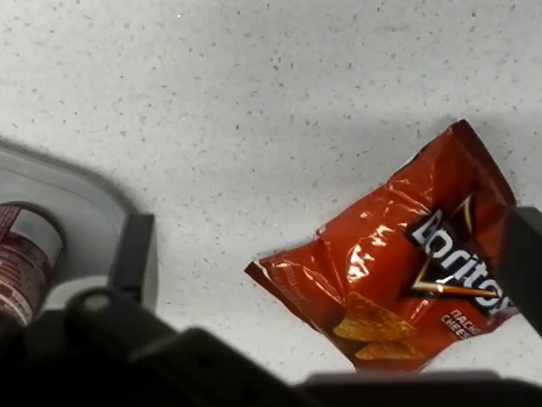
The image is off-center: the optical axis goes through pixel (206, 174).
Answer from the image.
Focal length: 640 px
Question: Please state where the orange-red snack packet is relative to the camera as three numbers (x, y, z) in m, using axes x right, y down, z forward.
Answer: 0.099, 0.061, 0.352

